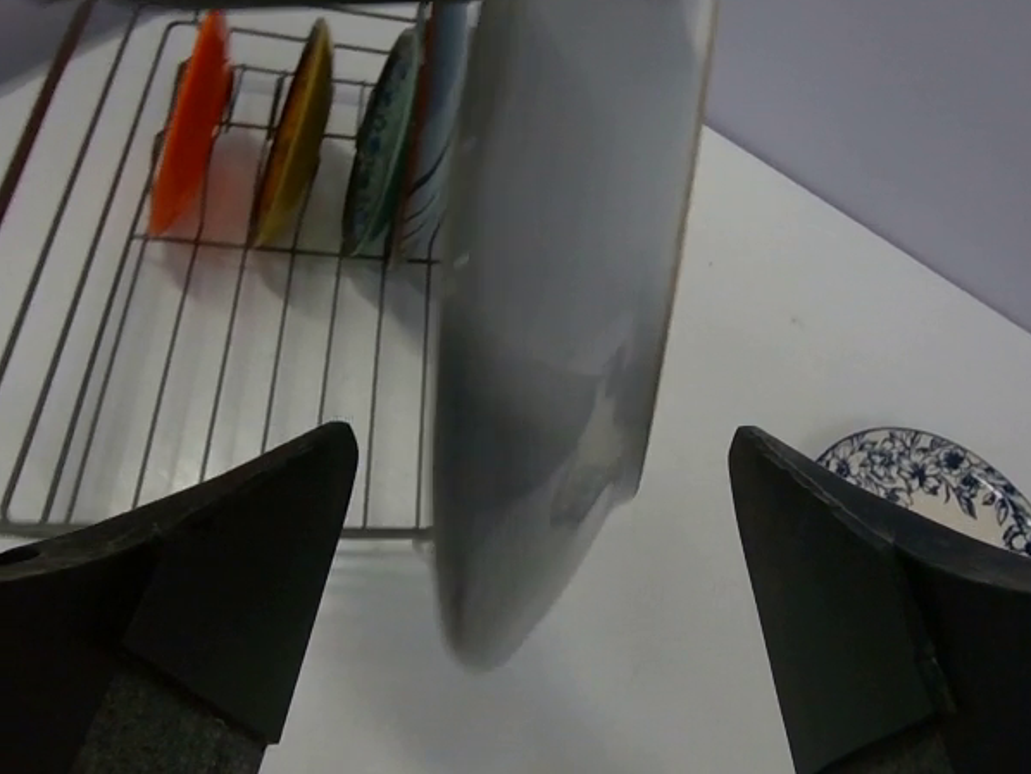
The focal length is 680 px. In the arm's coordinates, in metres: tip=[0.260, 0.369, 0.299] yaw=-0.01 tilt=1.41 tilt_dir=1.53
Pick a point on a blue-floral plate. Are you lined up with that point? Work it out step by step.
Blue-floral plate: pixel (912, 468)
Where the gripper would land if lowered straight down: (538, 442)
Offset right in the picture ≈ 0.318 m
Offset up in the picture ≈ 0.123 m, after correcting for the viewing angle (in raw pixels, the point is below the landing spot)
Picture right, in the arm's axes = (cos(yaw), sin(yaw)) = (cos(-0.01), sin(-0.01)) = (1.000, -0.010)
Picture up, in the arm's axes = (-sin(yaw), cos(yaw)) = (0.010, 1.000)
Move = offset right · picture right + offset up · picture up = 0.318 · (1.000, -0.010) + 0.123 · (0.010, 1.000) = (0.319, 0.120) m
New position = tip + move = (0.260, 0.369) + (0.319, 0.120) = (0.579, 0.489) m
Length of the move = √(0.319² + 0.120²) = 0.341 m
Lined up (within 0.02 m)? 0.341 ≥ 0.02, so no
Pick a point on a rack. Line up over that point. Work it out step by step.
Rack: pixel (164, 359)
Where the gripper would land if lowered straight down: (538, 442)
Offset right in the picture ≈ -0.203 m
Offset up in the picture ≈ 0.152 m
Picture right, in the arm's axes = (cos(yaw), sin(yaw)) = (cos(-0.01), sin(-0.01)) = (1.000, -0.010)
Picture up, in the arm's axes = (-sin(yaw), cos(yaw)) = (0.010, 1.000)
Move = offset right · picture right + offset up · picture up = -0.203 · (1.000, -0.010) + 0.152 · (0.010, 1.000) = (-0.201, 0.154) m
New position = tip + move = (0.260, 0.369) + (-0.201, 0.154) = (0.059, 0.523) m
Length of the move = √((-0.201)² + 0.154²) = 0.253 m
Lined up before the move (within 0.02 m)? 0.253 ≥ 0.02, so no
